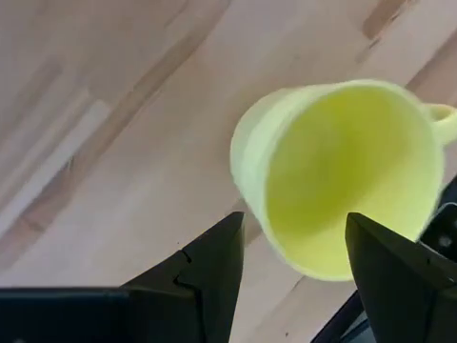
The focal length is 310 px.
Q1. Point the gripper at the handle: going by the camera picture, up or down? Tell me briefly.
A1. Needs to go up.

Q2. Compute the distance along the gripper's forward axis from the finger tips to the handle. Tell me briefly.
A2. The handle is 5.6 centimeters ahead.

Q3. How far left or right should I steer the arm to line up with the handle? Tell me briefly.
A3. Roughly 7.8 centimeters right.

